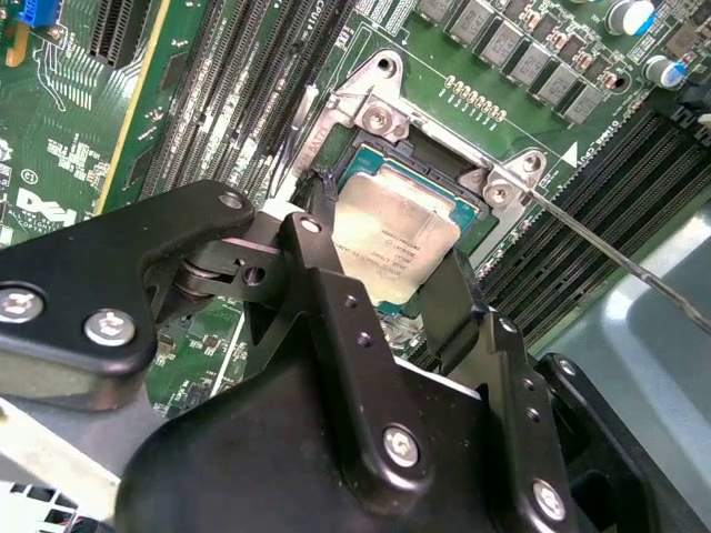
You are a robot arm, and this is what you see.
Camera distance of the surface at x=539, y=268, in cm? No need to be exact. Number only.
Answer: 16
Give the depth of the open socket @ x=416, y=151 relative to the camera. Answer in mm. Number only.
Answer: 140
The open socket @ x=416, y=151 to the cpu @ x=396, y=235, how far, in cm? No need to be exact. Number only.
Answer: 3
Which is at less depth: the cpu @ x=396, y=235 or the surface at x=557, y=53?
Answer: surface at x=557, y=53
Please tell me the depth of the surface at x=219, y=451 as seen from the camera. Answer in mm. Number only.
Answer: 57
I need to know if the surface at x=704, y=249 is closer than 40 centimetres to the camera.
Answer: yes
